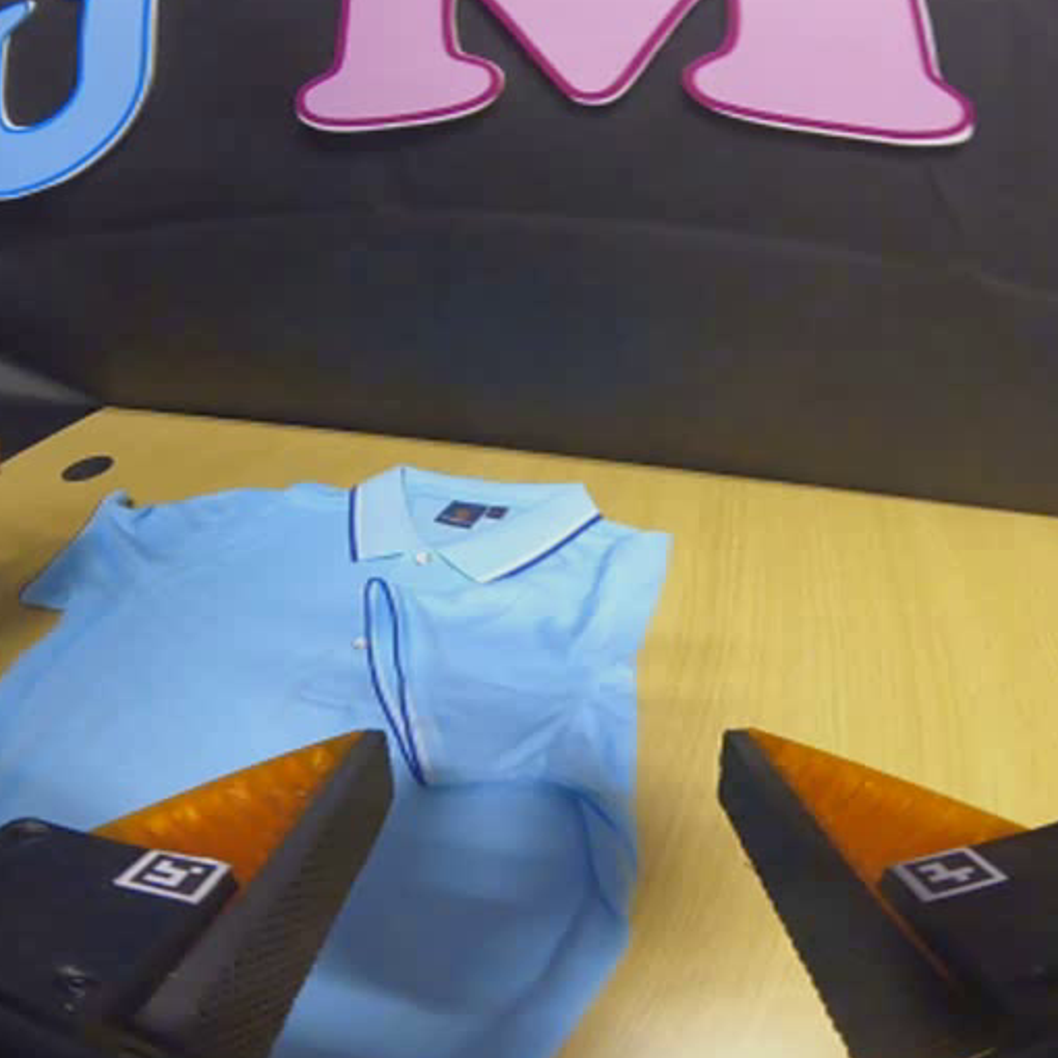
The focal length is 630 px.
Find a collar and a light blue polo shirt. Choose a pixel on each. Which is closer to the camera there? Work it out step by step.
Collar: at (525, 536), depth: about 42.2 cm
Light blue polo shirt: at (426, 604), depth: about 36.5 cm
Comparison: 36.5 < 42.2
Closer to the camera: light blue polo shirt
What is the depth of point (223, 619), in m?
0.34
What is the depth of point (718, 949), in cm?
18.0
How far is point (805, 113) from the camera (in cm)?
25.6
